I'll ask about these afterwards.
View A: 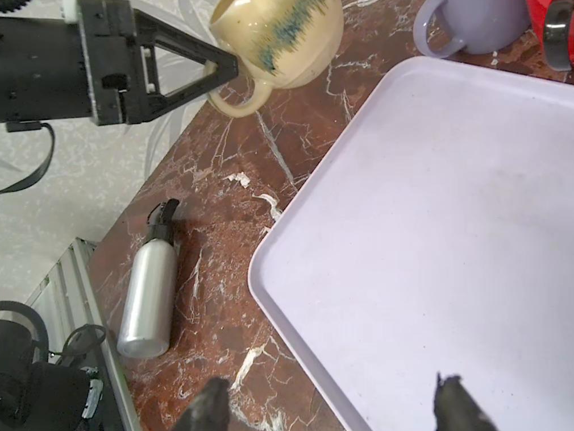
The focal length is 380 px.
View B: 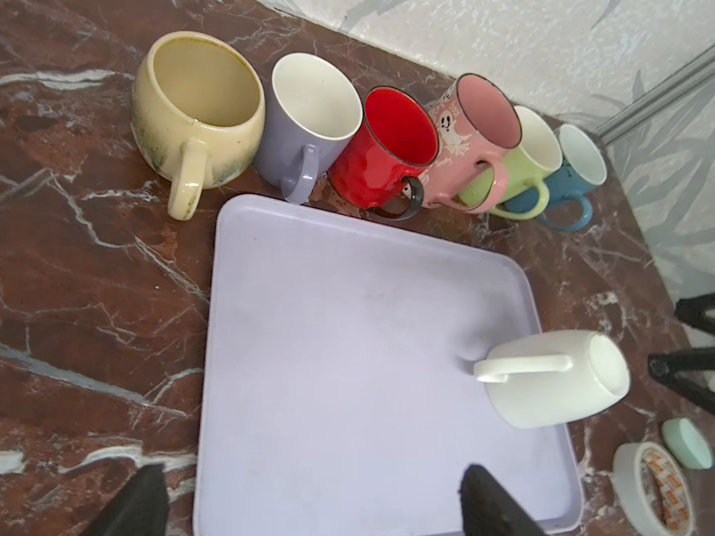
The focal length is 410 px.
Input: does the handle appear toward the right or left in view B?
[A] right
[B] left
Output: B
